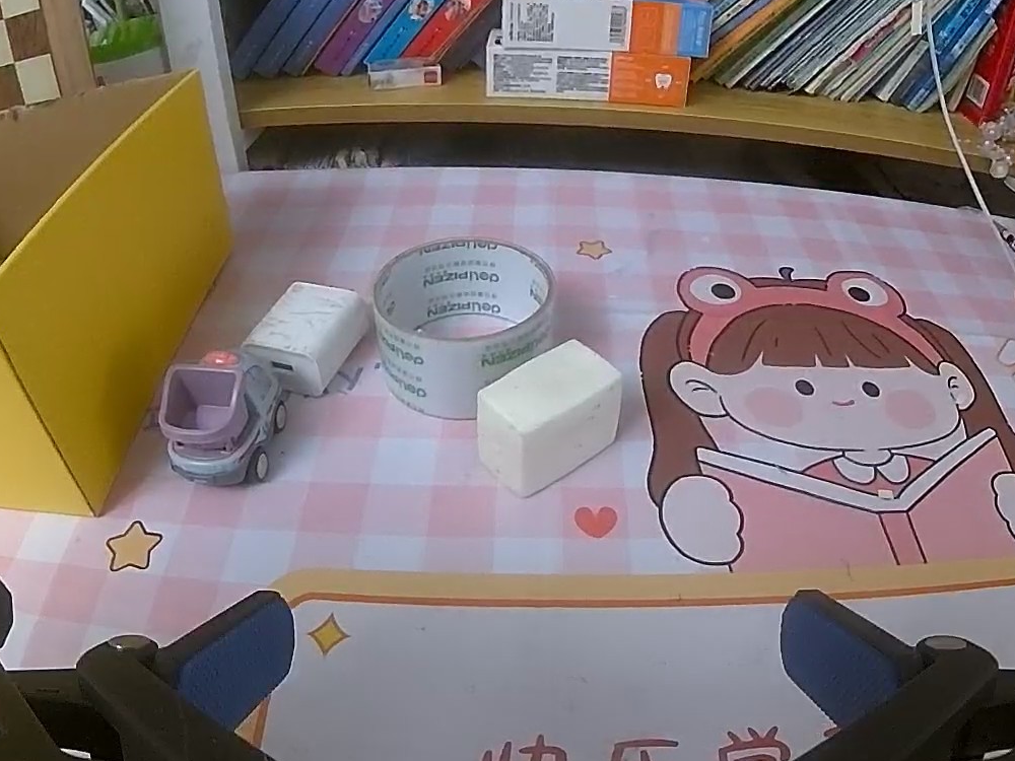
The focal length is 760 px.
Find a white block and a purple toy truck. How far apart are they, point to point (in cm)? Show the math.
White block: pixel (550, 413), depth ≈ 28.3 cm
Purple toy truck: pixel (220, 423), depth ≈ 27.8 cm
Offset across the image ≈ 12.8 cm
Depth offset = 28.3 - 27.8 = 0.5 cm
Straight-line distance = √(offset across the image² + depth offset²) = √(12.8² + 0.5²) = 12.8 cm
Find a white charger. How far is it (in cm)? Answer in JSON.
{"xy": [307, 337], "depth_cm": 33.3}
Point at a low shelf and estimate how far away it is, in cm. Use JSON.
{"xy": [662, 109], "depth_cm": 50.7}
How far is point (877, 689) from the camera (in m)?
0.092
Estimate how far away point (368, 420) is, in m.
0.334
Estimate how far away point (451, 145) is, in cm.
61.3
